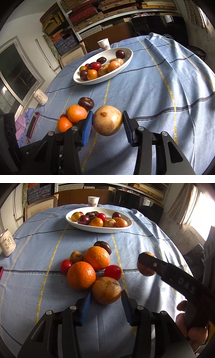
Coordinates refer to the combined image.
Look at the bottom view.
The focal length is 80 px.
Not the pixel distance, the real one: how far is the white paper cup at (93, 201) from the small brownish fruit at (76, 257)? Tell me briefly.
Just about 44.5 centimeters.

Find the depth of the spot at (77, 258). Tell me briefly.
Maybe 14.4 centimeters.

Of the small red tomato at (66, 266) and the speckled tan-brown round fruit at (107, 290), which one is farther from the camera? Tell me briefly.
Farther: the small red tomato

distance camera the white paper cup at (93, 201)
Tell me briefly.
Its depth is about 35.3 centimeters.

Less than 40 centimeters between the lens and the white oval dish at (94, 229)?
Yes.

Which of these is closer to the viewer: the blue checked tablecloth at (40, 239) or the dark wrinkled fruit at (103, 246)? Tell me briefly.
The dark wrinkled fruit is closer to the camera.

How far back from the lens is the spot at (55, 295)? Tell me briefly.
Its depth is about 11.8 centimeters.

